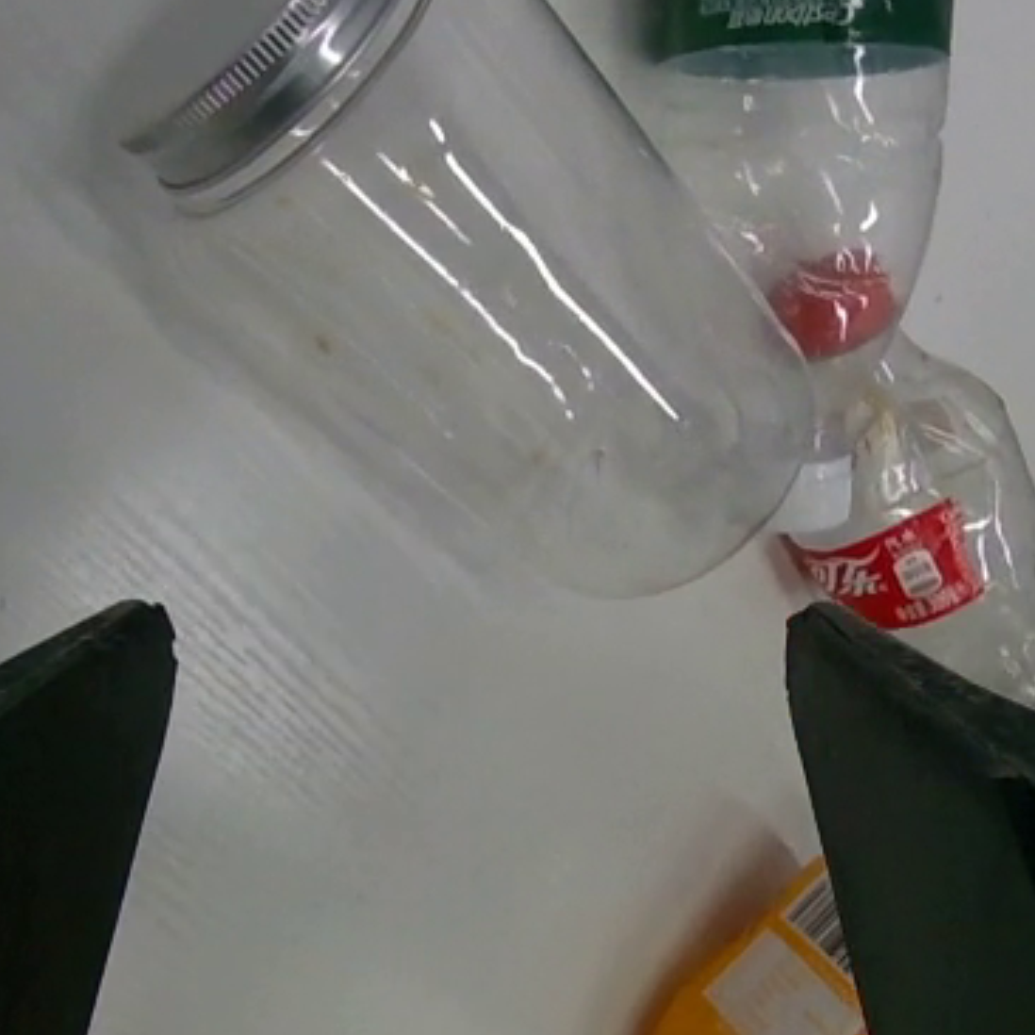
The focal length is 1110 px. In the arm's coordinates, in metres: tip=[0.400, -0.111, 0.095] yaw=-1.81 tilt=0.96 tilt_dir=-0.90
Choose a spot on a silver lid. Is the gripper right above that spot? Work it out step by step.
Silver lid: pixel (267, 35)
Spot straight below the gripper: (203, 534)
Gap right in the image ≈ -0.017 m (measured parallel to the ground, though from here the point appears right of the landing spot)
Gap up in the image ≈ 0.076 m
Image right, in the arm's axes = (cos(yaw), sin(yaw)) = (cos(-1.81), sin(-1.81)) = (-0.237, -0.972)
Image up, in the arm's axes = (-sin(yaw), cos(yaw)) = (0.972, -0.237)
Move = gap right × image right + gap up × image up = -0.017 × (-0.237, -0.972) + 0.076 × (0.972, -0.237) = (0.078, -0.001) m
Goal = tip + move = (0.400, -0.111) + (0.078, -0.001) = (0.478, -0.112) m
Distance to move = √(0.078² + (-0.001)²) = 0.078 m
Lined up (within 0.02 m)? 0.078 ≥ 0.02, so no
